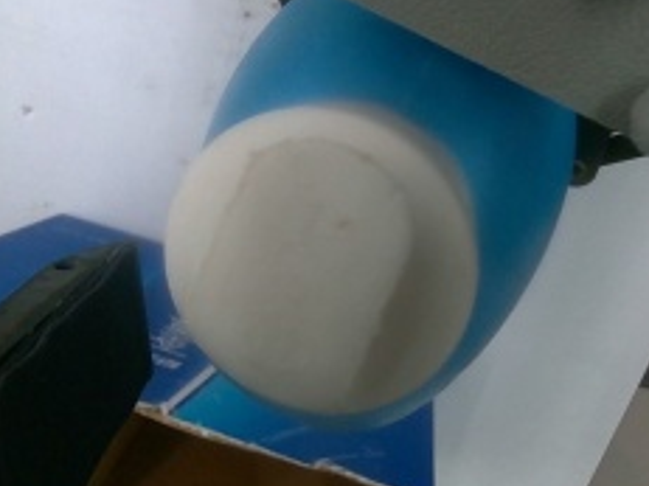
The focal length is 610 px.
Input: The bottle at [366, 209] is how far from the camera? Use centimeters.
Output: I'd estimate 4.7 cm.
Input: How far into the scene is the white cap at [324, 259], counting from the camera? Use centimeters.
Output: Looks like 4.7 cm.
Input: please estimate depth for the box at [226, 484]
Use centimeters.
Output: Its depth is about 33.1 cm.
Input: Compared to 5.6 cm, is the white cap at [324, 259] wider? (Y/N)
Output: N
